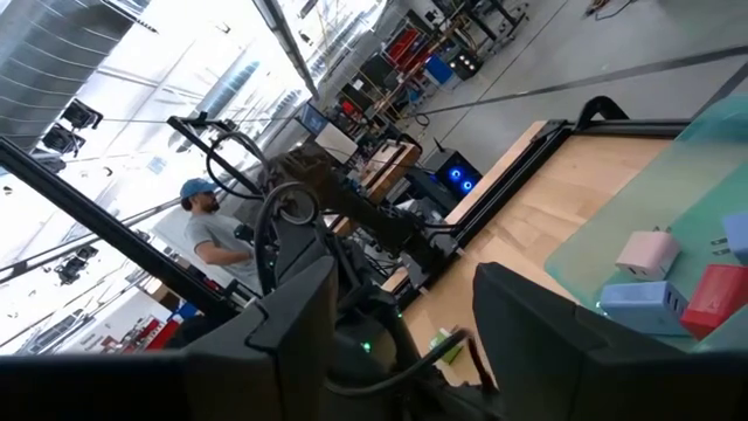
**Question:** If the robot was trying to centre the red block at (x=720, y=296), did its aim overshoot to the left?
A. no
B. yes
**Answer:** B. yes

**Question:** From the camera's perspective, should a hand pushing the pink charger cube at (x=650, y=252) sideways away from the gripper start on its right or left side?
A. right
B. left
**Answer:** B. left

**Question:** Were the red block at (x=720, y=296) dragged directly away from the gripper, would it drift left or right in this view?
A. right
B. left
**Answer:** A. right

